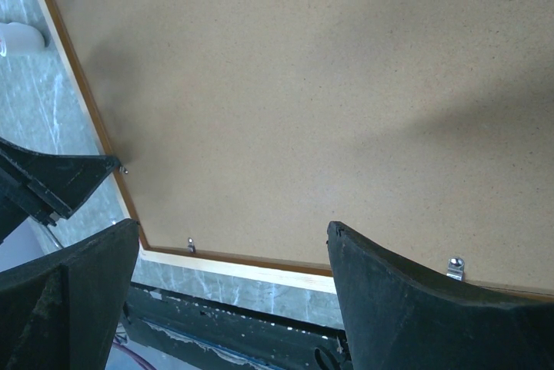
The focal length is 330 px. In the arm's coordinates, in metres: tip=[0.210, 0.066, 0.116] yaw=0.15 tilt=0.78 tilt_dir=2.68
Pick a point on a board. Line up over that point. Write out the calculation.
Board: pixel (298, 115)
Spot straight below the gripper: (337, 155)
Gap right in the picture: about -0.031 m
Gap up in the picture: about 0.022 m
Picture right, in the arm's axes = (cos(yaw), sin(yaw)) = (cos(0.15), sin(0.15)) = (0.989, 0.149)
Picture up, in the arm's axes = (-sin(yaw), cos(yaw)) = (-0.149, 0.989)
Move = gap right * picture right + gap up * picture up = -0.031 * (0.989, 0.149) + 0.022 * (-0.149, 0.989) = (-0.034, 0.017) m
Goal = tip + move = (0.210, 0.066) + (-0.034, 0.017) = (0.176, 0.083) m
Length of the move = sqrt((-0.034)^2 + 0.017^2) = 0.038 m
Lined up before the move (within 0.02 m)? 0.038 >= 0.02, so no
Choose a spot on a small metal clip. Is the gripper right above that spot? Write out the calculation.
Small metal clip: pixel (457, 264)
Spot straight below the gripper: (337, 155)
Gap right in the picture: about 0.083 m
Gap up in the picture: about -0.051 m
Picture right, in the arm's axes = (cos(yaw), sin(yaw)) = (cos(0.15), sin(0.15)) = (0.989, 0.149)
Picture up, in the arm's axes = (-sin(yaw), cos(yaw)) = (-0.149, 0.989)
Move = gap right * picture right + gap up * picture up = 0.083 * (0.989, 0.149) + (-0.051) * (-0.149, 0.989) = (0.090, -0.038) m
Goal = tip + move = (0.210, 0.066) + (0.090, -0.038) = (0.300, 0.028) m
Length of the move = sqrt(0.090^2 + (-0.038)^2) = 0.098 m
Lined up (within 0.02 m)? 0.098 >= 0.02, so no
